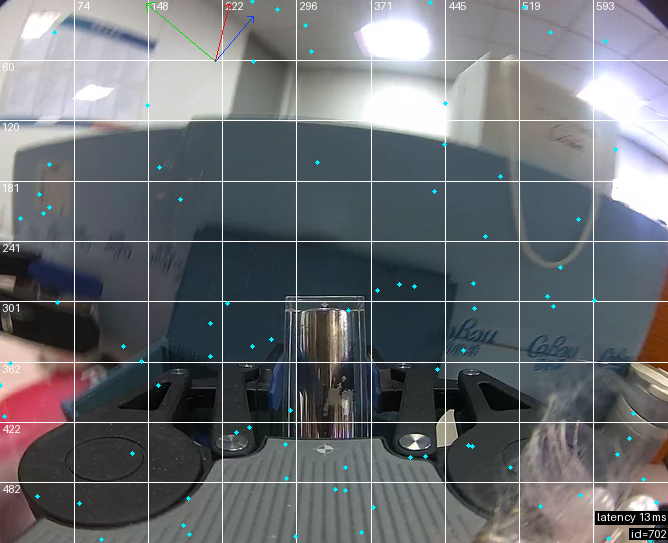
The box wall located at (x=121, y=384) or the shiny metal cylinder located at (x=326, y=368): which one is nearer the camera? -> The shiny metal cylinder.
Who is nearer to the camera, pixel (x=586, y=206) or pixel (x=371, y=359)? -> Pixel (x=371, y=359).
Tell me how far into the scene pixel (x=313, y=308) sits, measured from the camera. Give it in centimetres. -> 12.6 centimeters.
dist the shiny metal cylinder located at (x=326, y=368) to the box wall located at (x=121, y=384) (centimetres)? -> 15.7 centimeters.
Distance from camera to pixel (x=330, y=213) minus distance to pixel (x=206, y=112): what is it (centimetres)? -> -229.2 centimeters.
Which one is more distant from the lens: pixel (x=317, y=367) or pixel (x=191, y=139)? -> Pixel (x=191, y=139).
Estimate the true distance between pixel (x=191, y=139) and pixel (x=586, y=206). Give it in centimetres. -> 32.0 centimeters.
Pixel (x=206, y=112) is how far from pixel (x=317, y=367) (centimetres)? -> 307.2 centimeters.
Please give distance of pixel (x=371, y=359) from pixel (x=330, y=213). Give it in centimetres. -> 12.5 centimeters.
